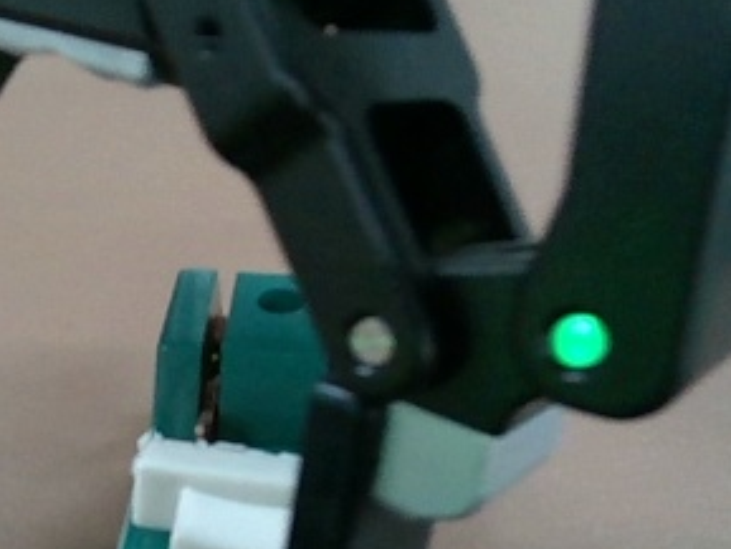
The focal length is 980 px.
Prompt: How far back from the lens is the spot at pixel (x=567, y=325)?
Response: 8.9 cm

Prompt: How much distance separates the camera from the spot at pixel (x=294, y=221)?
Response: 9.8 cm

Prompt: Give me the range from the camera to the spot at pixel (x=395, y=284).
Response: 9.4 cm

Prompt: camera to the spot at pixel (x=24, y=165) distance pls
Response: 34.2 cm

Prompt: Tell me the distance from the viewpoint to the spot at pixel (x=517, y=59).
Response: 46.8 cm

